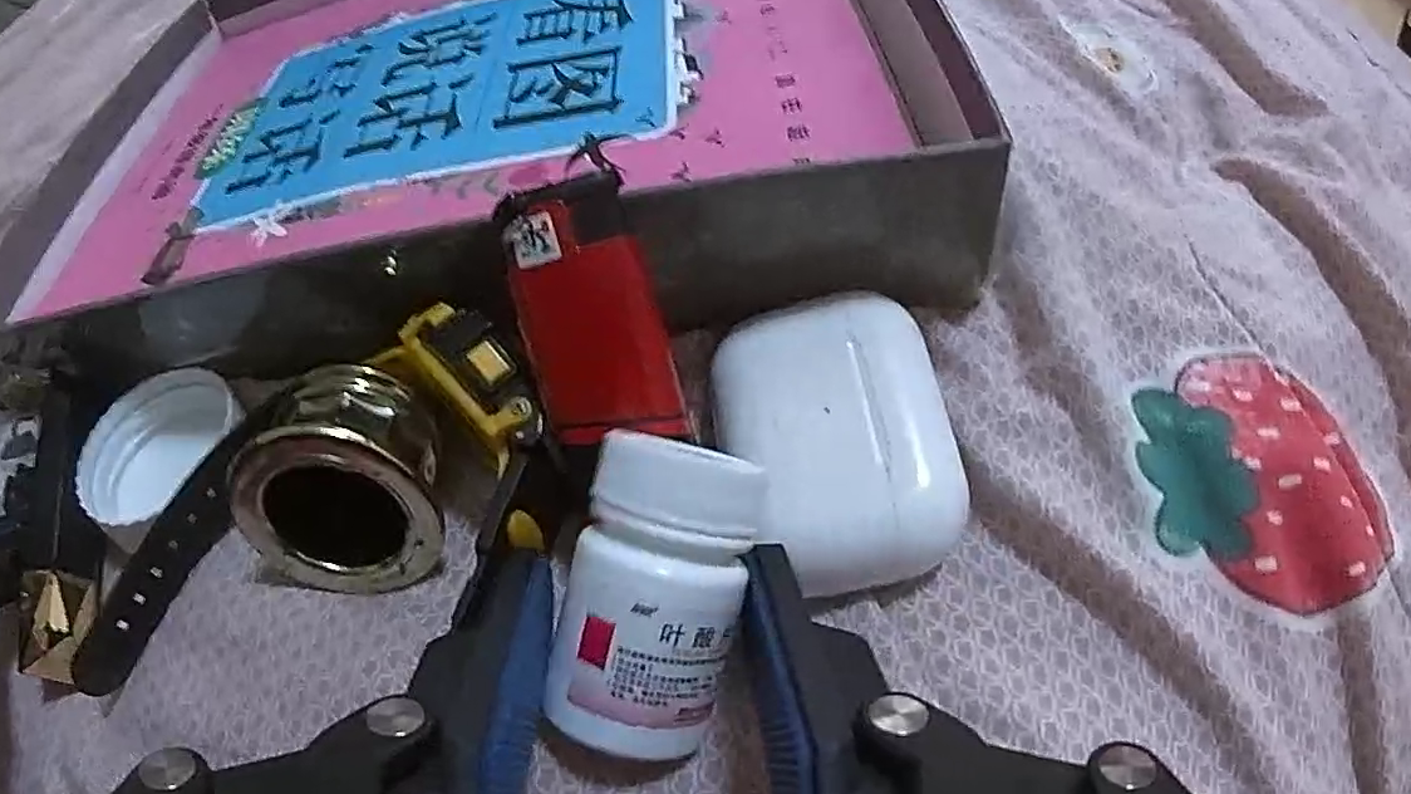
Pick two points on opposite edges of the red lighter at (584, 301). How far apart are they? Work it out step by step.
Actual size ~ 2.3 cm
Opposite edges: (517, 320), (651, 284)
Apparent size = sqrt((651 - 517)**2 + (320 - 284)**2) = 139 px
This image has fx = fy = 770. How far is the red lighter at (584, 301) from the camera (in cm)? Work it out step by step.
Distance from the camera = focal length * actual size / apparent size = 770 * 2.3 / 139 = 12.7 cm
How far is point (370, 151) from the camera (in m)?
0.219
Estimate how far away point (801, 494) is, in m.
0.128
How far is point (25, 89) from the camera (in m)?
0.377
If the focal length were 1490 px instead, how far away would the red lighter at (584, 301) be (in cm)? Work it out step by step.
Distance from the camera = focal length * actual size / apparent size = 1490 * 2.3 / 139 = 24.7 cm
